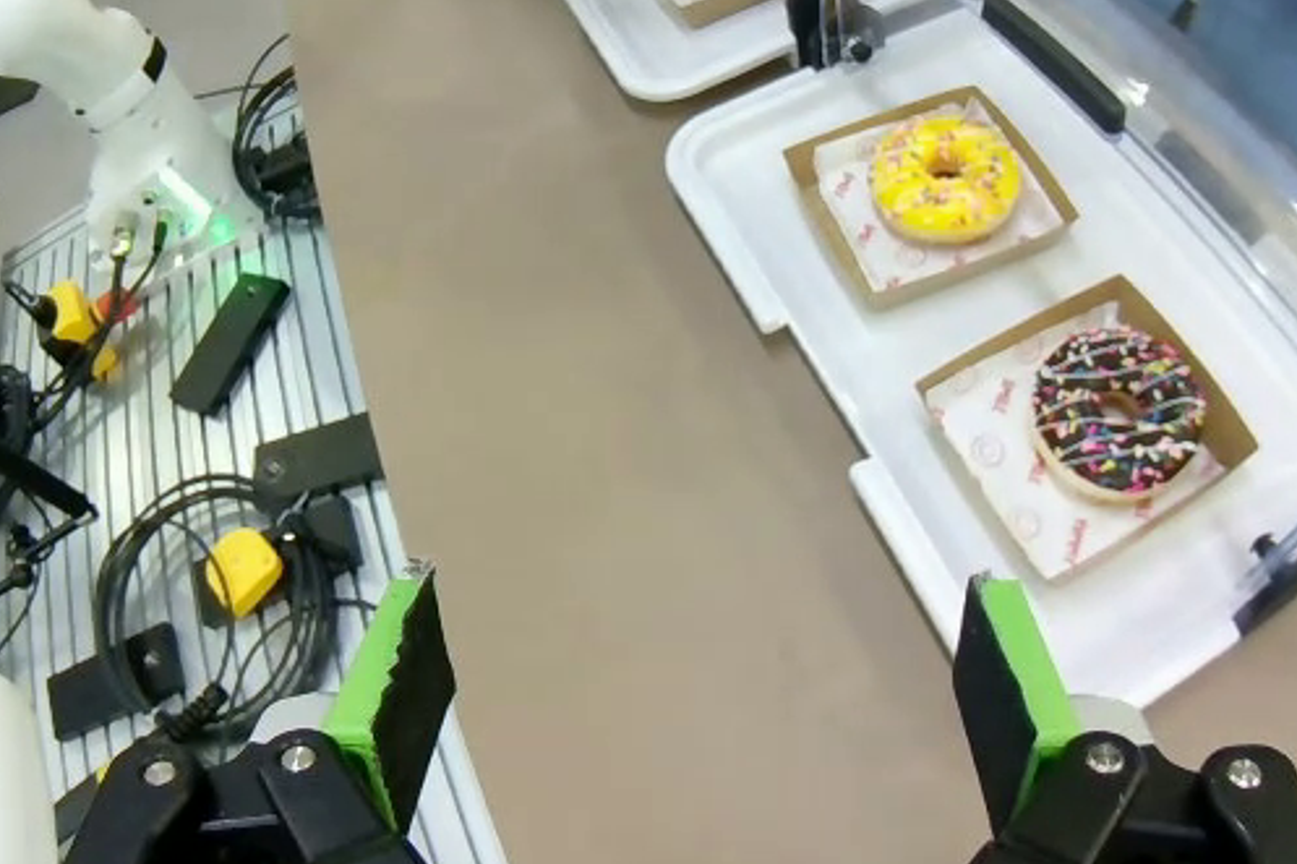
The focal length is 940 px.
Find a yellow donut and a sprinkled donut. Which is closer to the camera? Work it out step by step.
Yellow donut: pixel (946, 170), depth ≈ 55.9 cm
Sprinkled donut: pixel (1118, 405), depth ≈ 43.5 cm
Compare the depths: 43.5 < 55.9
Answer: sprinkled donut
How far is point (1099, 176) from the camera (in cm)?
55.7
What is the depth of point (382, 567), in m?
0.681
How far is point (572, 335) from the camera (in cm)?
58.5
